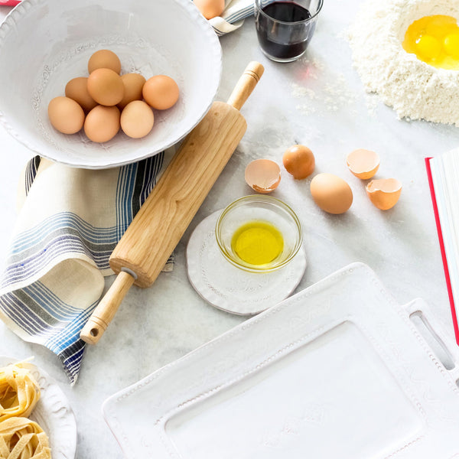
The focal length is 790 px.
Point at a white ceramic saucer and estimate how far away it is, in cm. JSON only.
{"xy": [236, 279], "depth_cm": 101.5}
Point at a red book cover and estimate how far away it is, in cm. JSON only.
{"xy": [442, 247], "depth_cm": 104.3}
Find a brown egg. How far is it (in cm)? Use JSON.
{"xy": [331, 193], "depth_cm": 102.7}
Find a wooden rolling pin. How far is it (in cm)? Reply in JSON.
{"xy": [174, 202], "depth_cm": 100.1}
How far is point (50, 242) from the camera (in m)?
1.004
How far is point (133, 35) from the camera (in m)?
1.081
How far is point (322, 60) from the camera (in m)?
1.163
